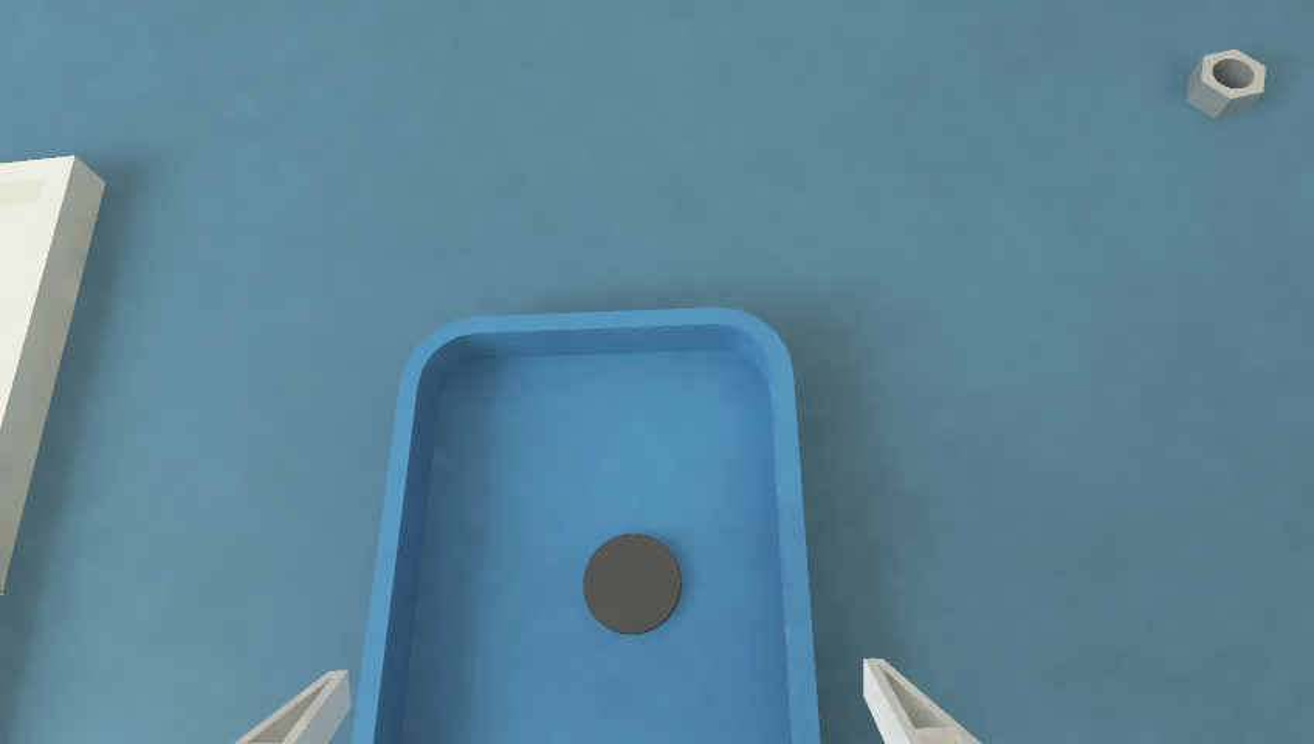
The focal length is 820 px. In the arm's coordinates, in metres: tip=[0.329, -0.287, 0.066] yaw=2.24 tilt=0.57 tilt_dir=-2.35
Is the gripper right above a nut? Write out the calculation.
Nut: pixel (1229, 73)
Spot straight below the gripper: (623, 688)
Offset right in the image ≈ 0.176 m
Offset up in the image ≈ 0.160 m
Image right, in the arm's axes = (cos(yaw), sin(yaw)) = (cos(2.24), sin(2.24)) = (-0.620, 0.784)
Image up, in the arm's axes = (-sin(yaw), cos(yaw)) = (-0.784, -0.620)
Move = offset right × image right + offset up × image up = 0.176 × (-0.620, 0.784) + 0.160 × (-0.784, -0.620) = (-0.235, 0.039) m
New position = tip + move = (0.329, -0.287) + (-0.235, 0.039) = (0.094, -0.248) m
Distance to move = √((-0.235)² + 0.039²) = 0.238 m
Lined up (within 0.02 m)? 0.238 ≥ 0.02, so no
